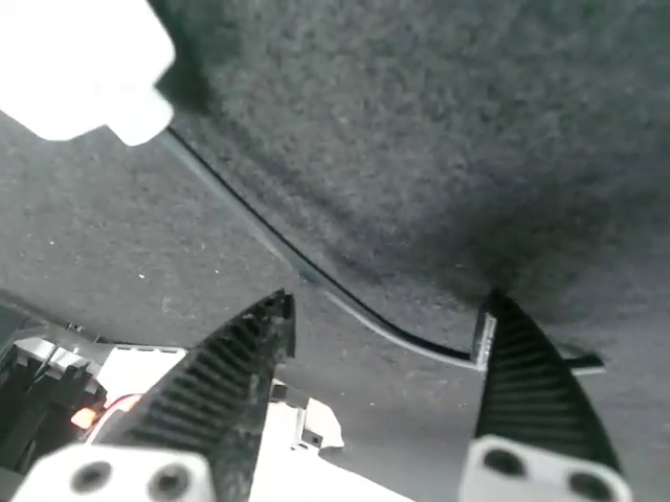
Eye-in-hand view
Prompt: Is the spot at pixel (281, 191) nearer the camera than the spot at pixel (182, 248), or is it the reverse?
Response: spot at pixel (281, 191)

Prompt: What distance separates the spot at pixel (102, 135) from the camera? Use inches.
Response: 4.5

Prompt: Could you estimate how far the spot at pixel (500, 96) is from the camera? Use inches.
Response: 3.1

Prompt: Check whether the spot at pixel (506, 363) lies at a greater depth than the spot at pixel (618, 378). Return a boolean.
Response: False

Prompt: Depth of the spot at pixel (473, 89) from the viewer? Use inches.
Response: 3.1

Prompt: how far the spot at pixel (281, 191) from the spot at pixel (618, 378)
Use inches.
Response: 4.2

